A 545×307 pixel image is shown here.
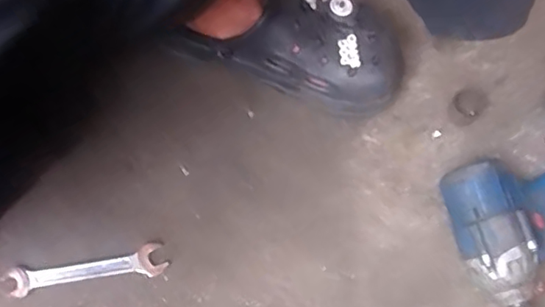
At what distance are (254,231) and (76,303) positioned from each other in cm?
17.0

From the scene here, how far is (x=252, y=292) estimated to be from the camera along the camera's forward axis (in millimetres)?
514

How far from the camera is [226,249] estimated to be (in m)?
0.524

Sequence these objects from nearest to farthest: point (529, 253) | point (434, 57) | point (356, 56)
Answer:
point (529, 253)
point (356, 56)
point (434, 57)

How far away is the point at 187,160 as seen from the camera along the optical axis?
1.776ft

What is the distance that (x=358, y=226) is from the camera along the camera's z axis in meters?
0.523

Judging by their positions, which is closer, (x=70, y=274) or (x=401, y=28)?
(x=70, y=274)

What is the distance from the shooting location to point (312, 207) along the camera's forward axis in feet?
1.746

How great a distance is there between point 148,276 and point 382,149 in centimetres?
24.3

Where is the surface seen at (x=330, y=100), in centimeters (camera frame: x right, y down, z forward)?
(5.2, -4.6, 52.8)

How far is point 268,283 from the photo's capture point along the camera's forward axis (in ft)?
1.691

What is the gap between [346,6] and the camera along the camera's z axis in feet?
1.703

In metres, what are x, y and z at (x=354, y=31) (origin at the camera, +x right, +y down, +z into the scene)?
(0.070, -0.103, 0.508)

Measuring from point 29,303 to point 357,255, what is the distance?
0.296 metres

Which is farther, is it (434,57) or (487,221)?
(434,57)

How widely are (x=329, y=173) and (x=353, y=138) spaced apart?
0.132 feet

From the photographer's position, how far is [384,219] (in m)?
0.523

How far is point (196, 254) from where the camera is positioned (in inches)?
20.53

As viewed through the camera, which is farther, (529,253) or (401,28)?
(401,28)

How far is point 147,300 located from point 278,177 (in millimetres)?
162

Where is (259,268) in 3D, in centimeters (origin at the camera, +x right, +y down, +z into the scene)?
(-1.2, 10.5, 51.9)

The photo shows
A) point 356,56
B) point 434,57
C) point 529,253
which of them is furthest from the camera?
point 434,57

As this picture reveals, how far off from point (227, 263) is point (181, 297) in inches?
2.02
